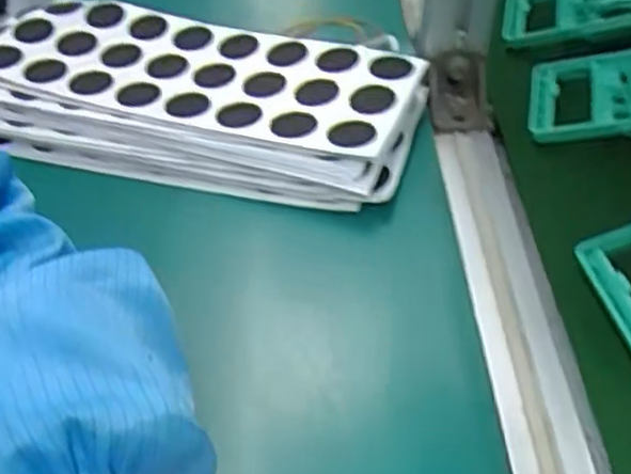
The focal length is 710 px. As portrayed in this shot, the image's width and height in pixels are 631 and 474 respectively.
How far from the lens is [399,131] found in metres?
0.447

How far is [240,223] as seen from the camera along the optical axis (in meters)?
0.438

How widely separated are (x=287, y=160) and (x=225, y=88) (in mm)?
84

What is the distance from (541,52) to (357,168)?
20.2 centimetres

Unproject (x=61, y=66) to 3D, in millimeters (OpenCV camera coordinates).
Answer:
(-176, -118, 485)

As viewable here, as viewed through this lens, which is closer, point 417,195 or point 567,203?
point 417,195

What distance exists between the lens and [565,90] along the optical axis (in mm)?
502

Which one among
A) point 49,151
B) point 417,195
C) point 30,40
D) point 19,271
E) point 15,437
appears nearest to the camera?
point 15,437

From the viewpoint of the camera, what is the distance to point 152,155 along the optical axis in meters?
0.445

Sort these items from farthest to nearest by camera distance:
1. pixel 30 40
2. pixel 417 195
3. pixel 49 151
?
1. pixel 30 40
2. pixel 49 151
3. pixel 417 195

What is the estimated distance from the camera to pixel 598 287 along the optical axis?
0.393m

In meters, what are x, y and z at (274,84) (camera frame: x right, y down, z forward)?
(-0.026, -0.098, 0.460)

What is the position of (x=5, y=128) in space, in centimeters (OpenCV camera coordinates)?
(-20.7, -7.2, 46.6)

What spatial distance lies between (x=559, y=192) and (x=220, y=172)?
9.63 inches

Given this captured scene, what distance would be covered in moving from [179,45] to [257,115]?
0.106 meters

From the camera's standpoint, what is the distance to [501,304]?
1.279 feet

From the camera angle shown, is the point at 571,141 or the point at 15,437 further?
the point at 571,141

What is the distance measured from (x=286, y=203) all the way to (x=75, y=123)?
5.93 inches

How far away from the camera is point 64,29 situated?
514mm

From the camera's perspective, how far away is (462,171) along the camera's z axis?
1.481 feet

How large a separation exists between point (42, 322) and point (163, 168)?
0.651 feet

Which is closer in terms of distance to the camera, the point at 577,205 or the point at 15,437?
the point at 15,437

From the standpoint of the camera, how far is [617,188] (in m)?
0.499
